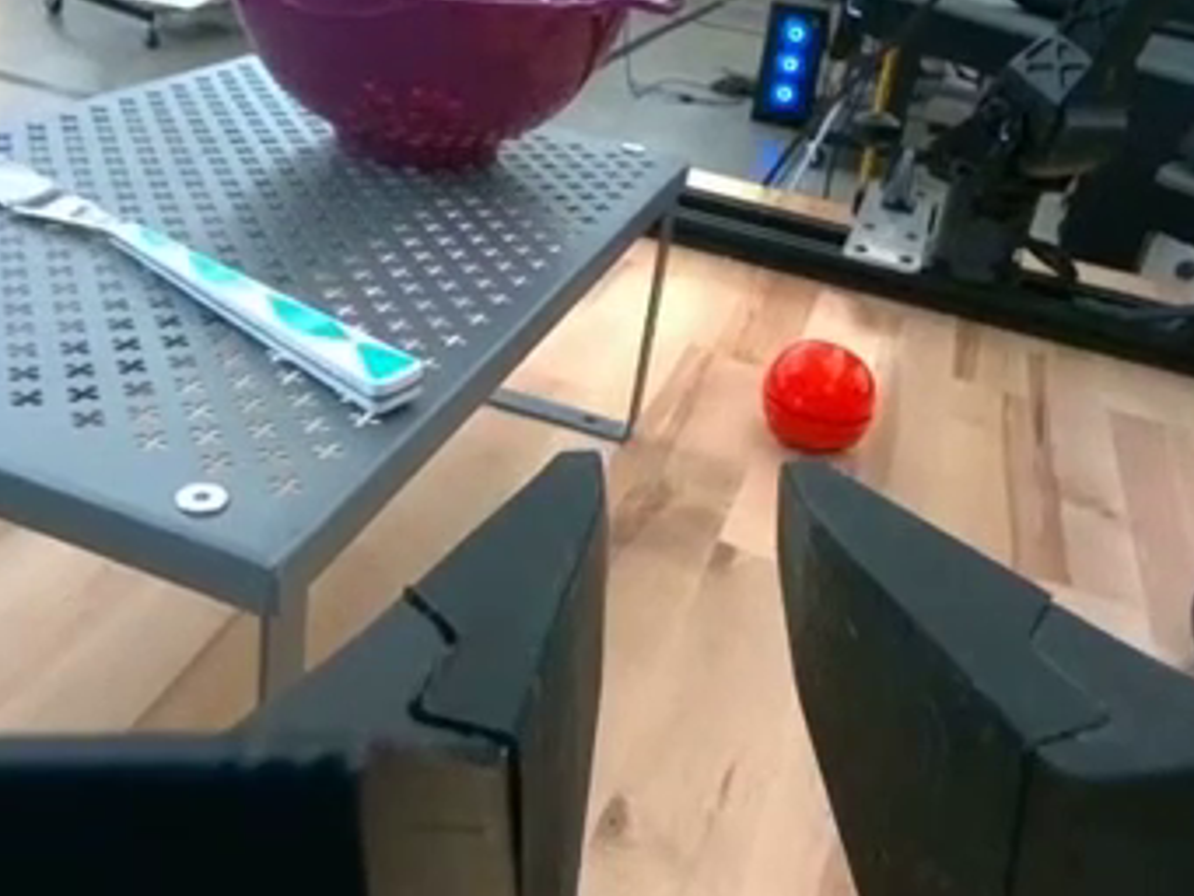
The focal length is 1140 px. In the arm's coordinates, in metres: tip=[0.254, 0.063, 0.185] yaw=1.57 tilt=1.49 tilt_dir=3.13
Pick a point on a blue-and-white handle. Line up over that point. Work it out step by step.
Blue-and-white handle: pixel (337, 351)
Going straight down, the gripper lands: below the image
Offset right in the image ≈ -0.064 m
Offset up in the image ≈ 0.159 m
Image right, in the arm's axes = (cos(yaw), sin(yaw)) = (cos(1.57), sin(1.57)) = (0.001, 1.000)
Image up, in the arm's axes = (-sin(yaw), cos(yaw)) = (-1.000, 0.001)
Move = offset right · image right + offset up · image up = -0.064 · (0.001, 1.000) + 0.159 · (-1.000, 0.001) = (-0.159, -0.064) m
New position = tip + move = (0.254, 0.063) + (-0.159, -0.064) = (0.095, -0.001) m
Distance to move = √((-0.159)² + (-0.064)²) = 0.171 m
Lined up before the move (within 0.02 m)? 0.171 ≥ 0.02, so no
